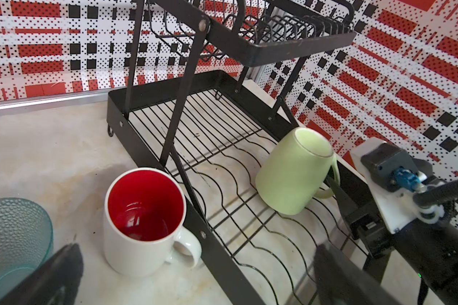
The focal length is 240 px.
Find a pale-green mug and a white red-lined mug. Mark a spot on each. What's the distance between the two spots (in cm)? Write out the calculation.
Pale-green mug: at (296, 166), depth ≈ 32.8 cm
White red-lined mug: at (145, 197), depth ≈ 30.4 cm
Gap across the image ≈ 20.2 cm
Depth gap = 32.8 - 30.4 = 2.4 cm
Distance = √(gap across the image² + depth gap²) = √(20.2² + 2.4²) = 20.3 cm
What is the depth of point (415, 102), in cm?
49.2
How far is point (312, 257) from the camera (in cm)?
34.8
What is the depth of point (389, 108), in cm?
53.0
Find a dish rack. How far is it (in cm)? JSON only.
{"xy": [193, 119], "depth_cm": 50.6}
